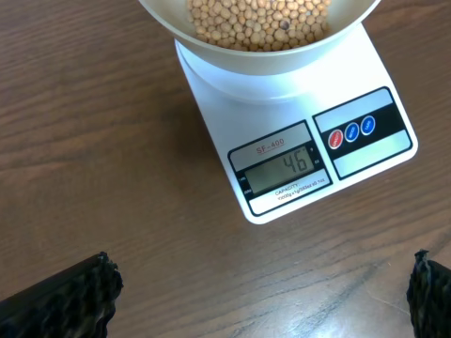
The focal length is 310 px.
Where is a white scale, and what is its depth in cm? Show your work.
Location: (311, 128)
Edge pixels: (211, 137), (382, 65)
Size in the image = sqrt((382 - 211)**2 + (137 - 65)**2) = 186 px
Real size ~ 15.1 cm
Distance from the camera = focal length * real size / size in the image = 310 * 15.1 / 186 = 25.2 cm
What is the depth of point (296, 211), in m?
0.254
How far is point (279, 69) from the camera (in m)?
0.188
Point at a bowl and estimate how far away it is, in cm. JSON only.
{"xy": [292, 57], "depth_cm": 17.2}
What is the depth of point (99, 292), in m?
0.086
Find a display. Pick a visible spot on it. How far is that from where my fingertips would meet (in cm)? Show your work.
Where the fingertips would meet: pixel (263, 277), depth ~ 9.5 cm
Display: pixel (292, 164), depth ~ 24.1 cm
Ahead = object depth - fingertip depth = 24.1 - 9.5 = 14.6 cm
Right of the fingertips ~ 2.1 cm
Down from the fingertips ~ -3.7 cm
Straight-line distance = sqrt(ahead**2 + right**2 + down**2) = sqrt(14.6**2 + 2.1**2 + (-3.7)**2) = 15.2 cm
